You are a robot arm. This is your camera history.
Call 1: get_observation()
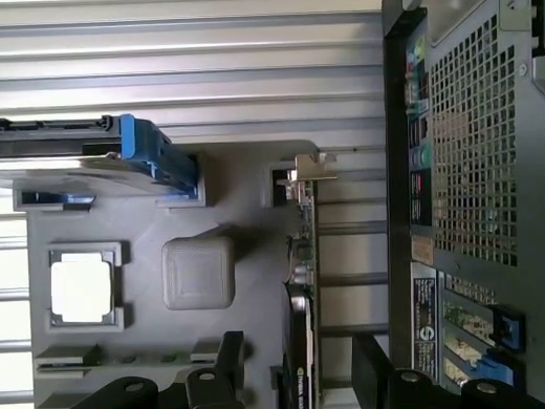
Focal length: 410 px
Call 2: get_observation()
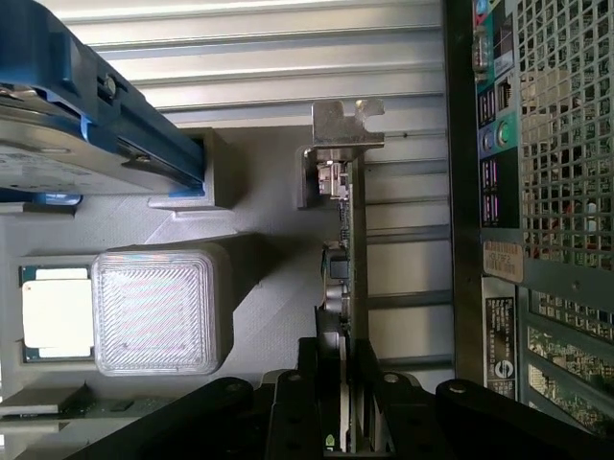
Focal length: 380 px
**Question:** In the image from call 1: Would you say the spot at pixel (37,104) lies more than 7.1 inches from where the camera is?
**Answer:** Yes.

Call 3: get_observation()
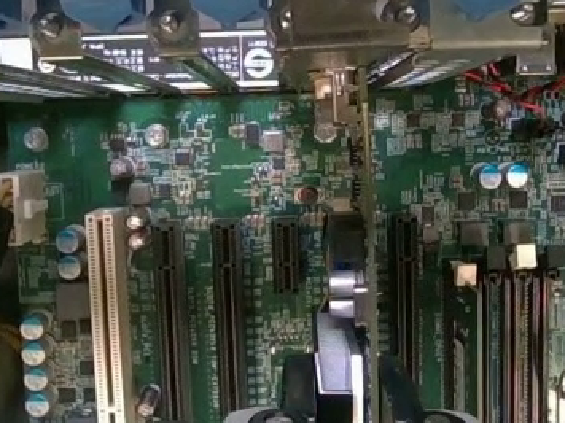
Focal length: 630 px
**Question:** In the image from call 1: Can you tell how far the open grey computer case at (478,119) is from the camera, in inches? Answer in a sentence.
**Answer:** The open grey computer case at (478,119) is at a depth of 7.8 inches.

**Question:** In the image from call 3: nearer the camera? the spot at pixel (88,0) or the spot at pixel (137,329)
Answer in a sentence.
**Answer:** The nearer to the camera, of the spot at pixel (88,0) and the spot at pixel (137,329), is the spot at pixel (88,0).

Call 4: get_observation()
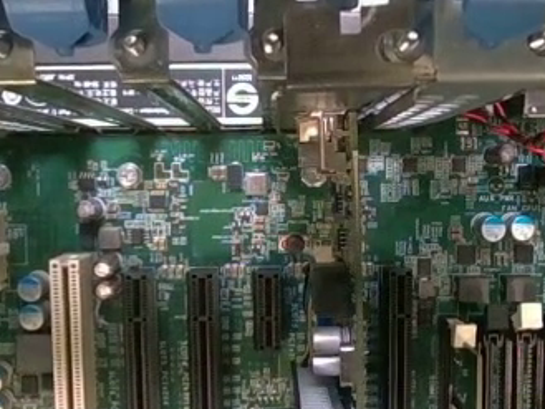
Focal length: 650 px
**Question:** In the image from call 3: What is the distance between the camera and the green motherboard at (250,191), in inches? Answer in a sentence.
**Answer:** Looking through the camera, the green motherboard at (250,191) is about 8.7 inches away.

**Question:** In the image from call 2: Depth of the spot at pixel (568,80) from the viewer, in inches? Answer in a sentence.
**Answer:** From where the picture was taken, the spot at pixel (568,80) is about 5.4 inches away.

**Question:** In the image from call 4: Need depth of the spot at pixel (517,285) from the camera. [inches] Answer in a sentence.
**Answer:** The image puts the spot at pixel (517,285) at a depth of 8.1 inches.

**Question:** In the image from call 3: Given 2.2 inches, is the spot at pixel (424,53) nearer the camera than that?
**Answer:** No.

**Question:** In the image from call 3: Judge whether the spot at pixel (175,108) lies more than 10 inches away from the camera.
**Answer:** No.

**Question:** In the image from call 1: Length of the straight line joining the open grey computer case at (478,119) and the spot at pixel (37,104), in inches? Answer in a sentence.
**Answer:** The 3D distance between the open grey computer case at (478,119) and the spot at pixel (37,104) comes to 11.9 inches.

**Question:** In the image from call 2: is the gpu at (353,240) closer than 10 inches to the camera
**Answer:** Yes.

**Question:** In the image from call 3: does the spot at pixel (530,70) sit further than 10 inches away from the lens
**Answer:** No.

